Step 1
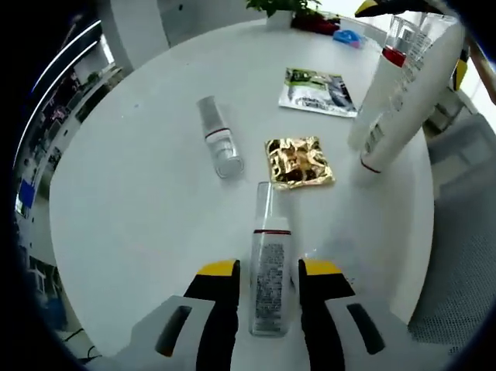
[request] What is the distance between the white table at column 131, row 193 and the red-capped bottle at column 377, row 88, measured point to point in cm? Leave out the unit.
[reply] 29.2
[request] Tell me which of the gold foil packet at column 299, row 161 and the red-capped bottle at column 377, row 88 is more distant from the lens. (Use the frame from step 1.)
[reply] gold foil packet
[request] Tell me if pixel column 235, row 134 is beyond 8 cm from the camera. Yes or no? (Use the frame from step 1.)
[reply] Yes.
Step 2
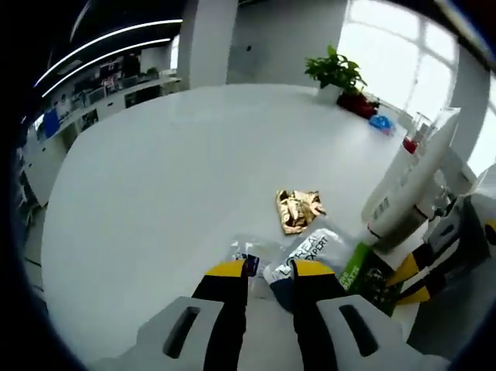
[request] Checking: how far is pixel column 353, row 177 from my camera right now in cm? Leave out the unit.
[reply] 27.8
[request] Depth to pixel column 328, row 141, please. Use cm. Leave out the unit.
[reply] 38.0
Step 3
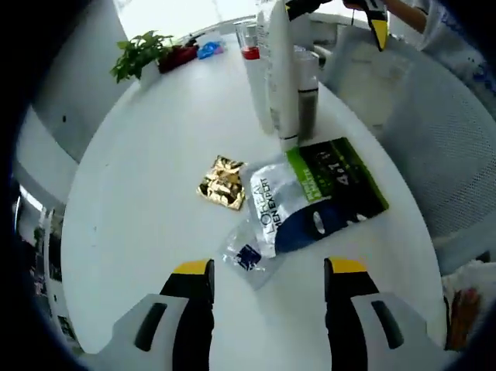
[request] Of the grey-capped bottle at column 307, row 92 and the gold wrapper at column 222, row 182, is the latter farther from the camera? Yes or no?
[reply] Yes.
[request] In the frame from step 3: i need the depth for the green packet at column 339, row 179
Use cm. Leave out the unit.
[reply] 18.0
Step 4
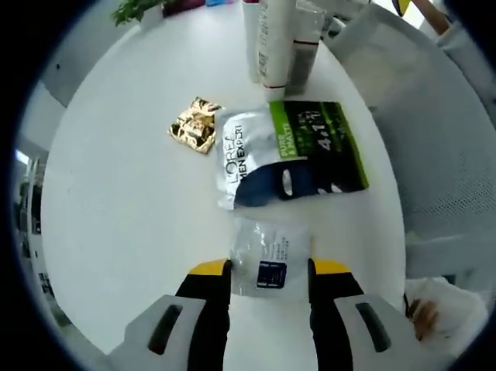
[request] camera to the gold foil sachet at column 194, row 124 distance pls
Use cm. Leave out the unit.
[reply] 16.9
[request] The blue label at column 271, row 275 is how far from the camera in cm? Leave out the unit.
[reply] 11.9
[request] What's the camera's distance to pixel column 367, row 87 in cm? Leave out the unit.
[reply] 20.6
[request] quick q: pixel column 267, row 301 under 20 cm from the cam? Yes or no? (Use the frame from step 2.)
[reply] Yes.
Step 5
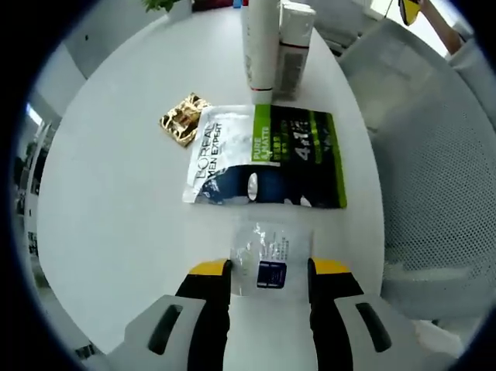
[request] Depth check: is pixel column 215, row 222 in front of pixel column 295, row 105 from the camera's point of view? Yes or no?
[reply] Yes.
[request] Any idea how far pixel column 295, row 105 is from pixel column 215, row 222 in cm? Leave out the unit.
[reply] 16.3
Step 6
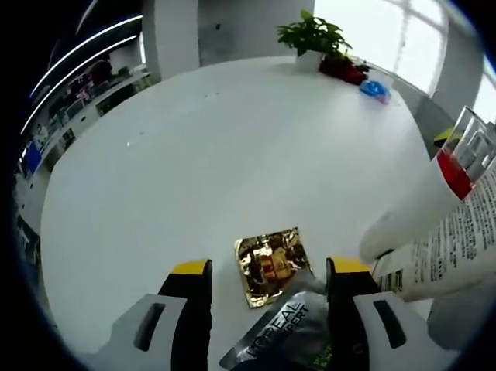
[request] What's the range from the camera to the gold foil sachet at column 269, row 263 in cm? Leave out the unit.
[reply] 13.6
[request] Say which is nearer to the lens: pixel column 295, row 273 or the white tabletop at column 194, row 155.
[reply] pixel column 295, row 273
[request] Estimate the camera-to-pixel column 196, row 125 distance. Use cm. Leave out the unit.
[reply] 27.6
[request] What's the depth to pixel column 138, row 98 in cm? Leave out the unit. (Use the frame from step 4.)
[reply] 18.9
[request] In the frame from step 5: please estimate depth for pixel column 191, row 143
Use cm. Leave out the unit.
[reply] 16.4
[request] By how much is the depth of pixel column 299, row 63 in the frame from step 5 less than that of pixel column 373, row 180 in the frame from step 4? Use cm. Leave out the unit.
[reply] 3.5
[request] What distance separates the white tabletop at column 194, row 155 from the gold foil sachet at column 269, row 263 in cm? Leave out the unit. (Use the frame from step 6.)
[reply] 18.2
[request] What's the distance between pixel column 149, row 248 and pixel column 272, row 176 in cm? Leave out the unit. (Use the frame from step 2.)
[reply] 19.5
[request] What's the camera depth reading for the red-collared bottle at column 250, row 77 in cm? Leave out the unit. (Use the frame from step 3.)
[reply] 15.6
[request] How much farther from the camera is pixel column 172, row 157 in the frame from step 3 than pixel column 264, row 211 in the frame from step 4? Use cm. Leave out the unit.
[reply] 9.9
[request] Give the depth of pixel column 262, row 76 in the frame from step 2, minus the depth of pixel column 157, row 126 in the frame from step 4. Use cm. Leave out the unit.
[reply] 217.9
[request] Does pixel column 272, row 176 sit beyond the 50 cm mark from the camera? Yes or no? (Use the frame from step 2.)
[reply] No.
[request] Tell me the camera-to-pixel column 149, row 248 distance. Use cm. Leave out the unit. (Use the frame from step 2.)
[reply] 13.9
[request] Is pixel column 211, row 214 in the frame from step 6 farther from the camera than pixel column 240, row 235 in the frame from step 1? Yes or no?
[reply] Yes.
